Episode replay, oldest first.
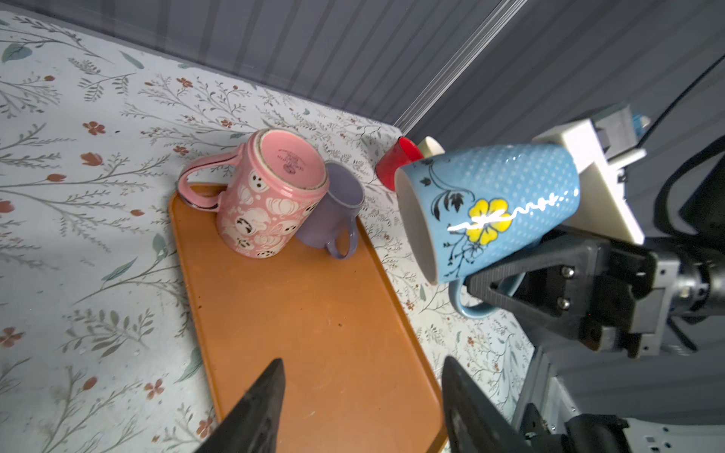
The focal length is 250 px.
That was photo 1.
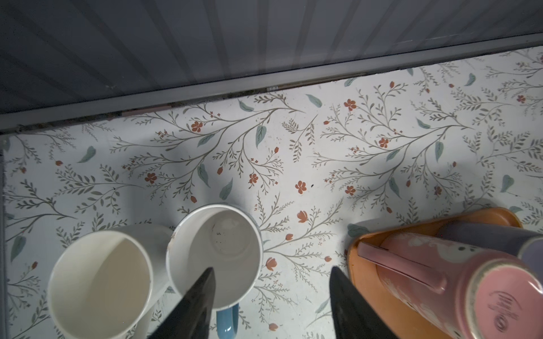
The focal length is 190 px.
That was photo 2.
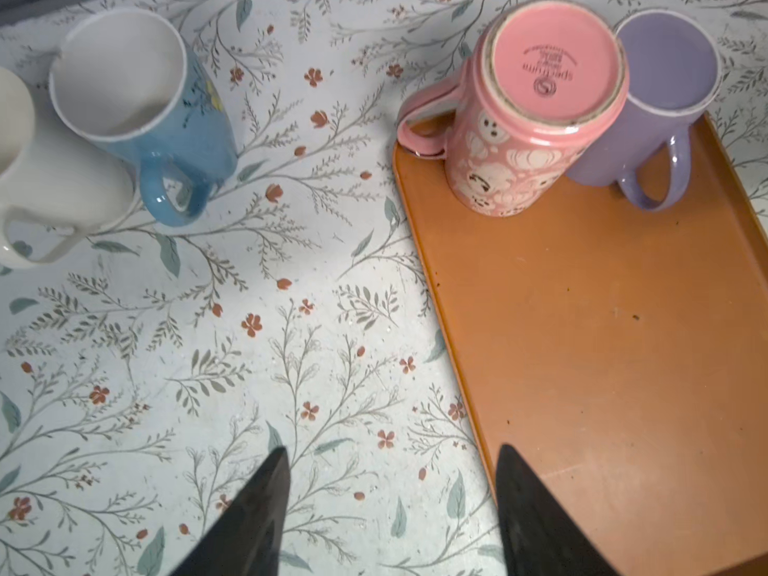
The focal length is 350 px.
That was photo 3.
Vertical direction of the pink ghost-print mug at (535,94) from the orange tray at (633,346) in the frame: up
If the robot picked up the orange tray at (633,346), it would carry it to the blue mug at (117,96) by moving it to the left in the frame.
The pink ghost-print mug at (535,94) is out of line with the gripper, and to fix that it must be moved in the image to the left.
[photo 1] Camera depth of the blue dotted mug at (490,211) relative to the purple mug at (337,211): closer.
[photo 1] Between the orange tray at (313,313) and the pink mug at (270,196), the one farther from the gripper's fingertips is the orange tray.
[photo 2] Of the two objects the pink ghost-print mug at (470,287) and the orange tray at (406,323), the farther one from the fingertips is the orange tray.
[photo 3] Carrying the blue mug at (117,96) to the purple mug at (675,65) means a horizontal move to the right in the frame.
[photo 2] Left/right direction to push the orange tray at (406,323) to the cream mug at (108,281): left.
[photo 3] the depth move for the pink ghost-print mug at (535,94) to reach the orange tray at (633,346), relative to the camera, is farther
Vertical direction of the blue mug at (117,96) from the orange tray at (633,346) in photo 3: up
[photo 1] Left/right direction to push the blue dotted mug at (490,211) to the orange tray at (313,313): left.
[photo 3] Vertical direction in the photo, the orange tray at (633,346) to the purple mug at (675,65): up.
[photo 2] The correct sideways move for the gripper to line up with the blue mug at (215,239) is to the left.
